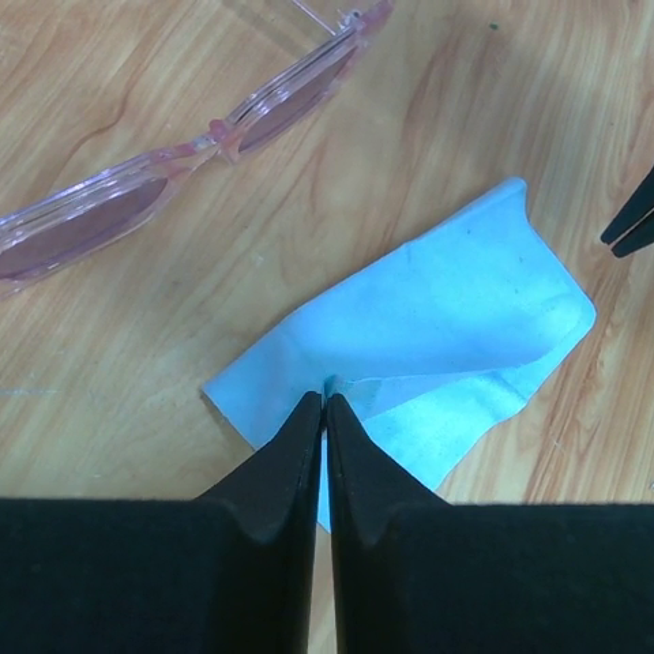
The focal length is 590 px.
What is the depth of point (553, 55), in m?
0.25
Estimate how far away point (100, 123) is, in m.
0.18
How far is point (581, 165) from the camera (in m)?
0.24
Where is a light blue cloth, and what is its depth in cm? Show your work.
Pixel: (439, 337)
Edges: (357, 274), (467, 453)
Span in the image = sqrt((467 - 357)^2 + (453 - 274)^2) = 210 px
Actual span: about 7.0 cm
Depth = focal length * actual span / span in the image = 590 * 7.0 / 210 = 19.7 cm
